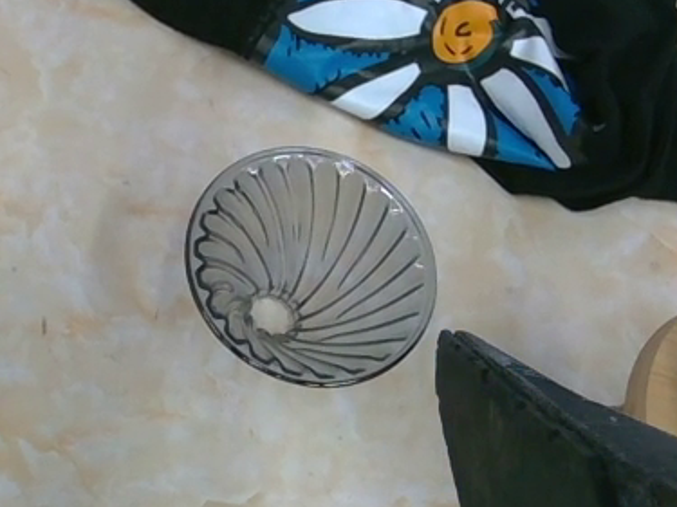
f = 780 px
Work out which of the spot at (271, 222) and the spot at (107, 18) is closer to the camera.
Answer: spot at (271, 222)
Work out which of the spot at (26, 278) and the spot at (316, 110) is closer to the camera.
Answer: spot at (26, 278)
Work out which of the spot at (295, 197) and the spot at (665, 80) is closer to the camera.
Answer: spot at (295, 197)
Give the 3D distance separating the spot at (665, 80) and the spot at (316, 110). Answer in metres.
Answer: 0.190
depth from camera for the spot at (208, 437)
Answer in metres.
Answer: 0.372
